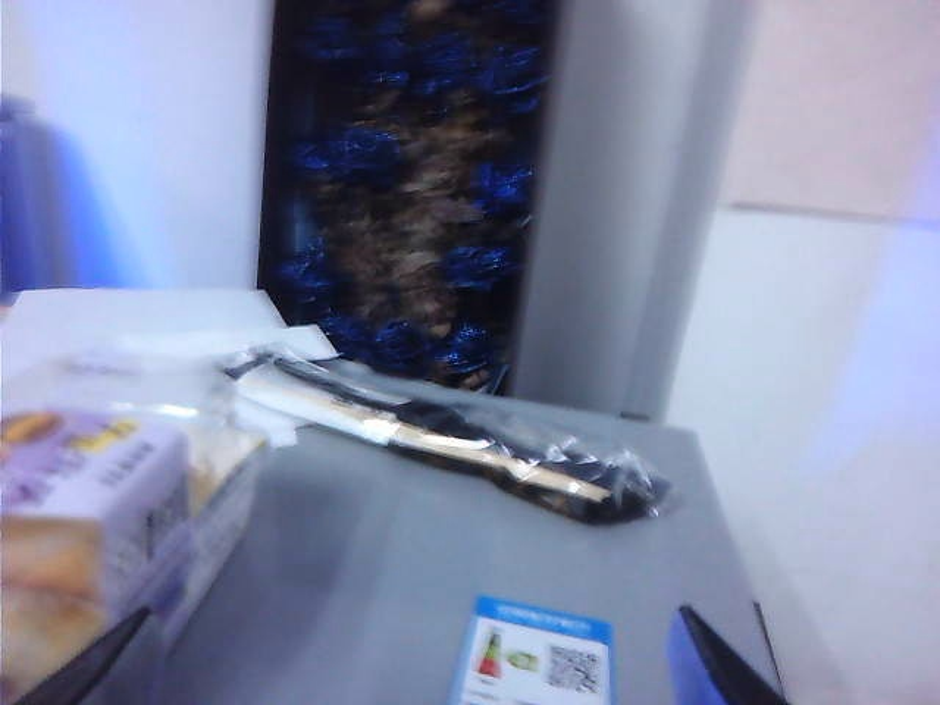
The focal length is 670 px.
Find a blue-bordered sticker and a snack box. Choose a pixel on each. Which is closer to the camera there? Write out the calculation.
Blue-bordered sticker: at (536, 655), depth ~ 20.7 cm
Snack box: at (103, 513), depth ~ 14.6 cm
Compare the depths: 14.6 < 20.7
Closer: snack box
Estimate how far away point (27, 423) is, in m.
0.170
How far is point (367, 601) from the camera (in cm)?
21.9
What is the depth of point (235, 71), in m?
0.621
